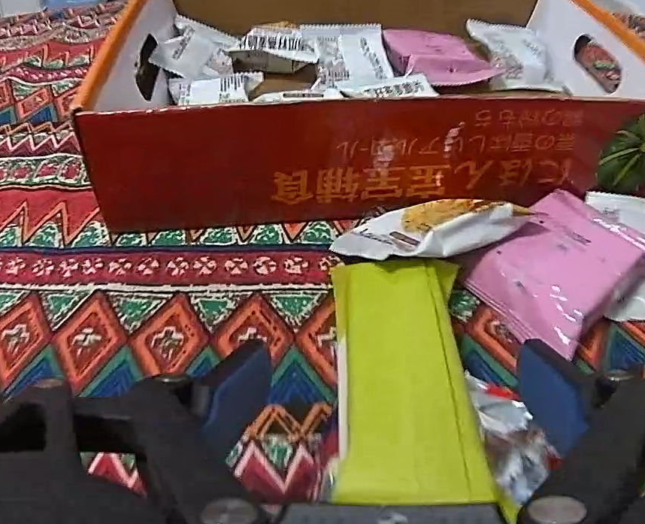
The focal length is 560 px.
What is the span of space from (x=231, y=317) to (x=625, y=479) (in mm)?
187

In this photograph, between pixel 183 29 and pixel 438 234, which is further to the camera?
pixel 183 29

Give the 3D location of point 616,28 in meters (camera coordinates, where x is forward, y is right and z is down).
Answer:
(0.319, 0.197, -0.157)

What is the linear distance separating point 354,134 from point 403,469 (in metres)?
0.151

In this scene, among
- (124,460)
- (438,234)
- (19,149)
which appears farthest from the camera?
(19,149)

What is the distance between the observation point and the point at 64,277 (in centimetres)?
24.6

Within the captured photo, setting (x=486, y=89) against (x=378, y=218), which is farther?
(x=486, y=89)

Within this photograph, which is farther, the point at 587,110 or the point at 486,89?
the point at 486,89

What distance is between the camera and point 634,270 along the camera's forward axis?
8.59 inches

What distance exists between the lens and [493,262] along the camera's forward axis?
9.09 inches

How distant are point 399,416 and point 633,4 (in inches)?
49.44

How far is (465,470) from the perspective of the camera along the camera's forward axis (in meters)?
0.130

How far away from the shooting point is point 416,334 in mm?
179

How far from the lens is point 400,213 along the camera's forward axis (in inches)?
10.13

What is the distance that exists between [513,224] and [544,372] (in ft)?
0.418

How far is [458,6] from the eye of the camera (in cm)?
41.0

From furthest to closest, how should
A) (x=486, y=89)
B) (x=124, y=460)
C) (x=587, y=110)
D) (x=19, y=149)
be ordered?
(x=486, y=89) → (x=19, y=149) → (x=587, y=110) → (x=124, y=460)

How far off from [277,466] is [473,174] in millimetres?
163

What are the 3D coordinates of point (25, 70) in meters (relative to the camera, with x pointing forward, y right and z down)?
(0.391, -0.246, -0.147)

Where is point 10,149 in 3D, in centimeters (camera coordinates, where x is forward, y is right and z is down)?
(31.9, -20.4, -6.7)

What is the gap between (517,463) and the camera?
0.157 metres

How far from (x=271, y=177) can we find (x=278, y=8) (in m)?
0.213

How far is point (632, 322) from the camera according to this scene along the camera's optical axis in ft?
0.750
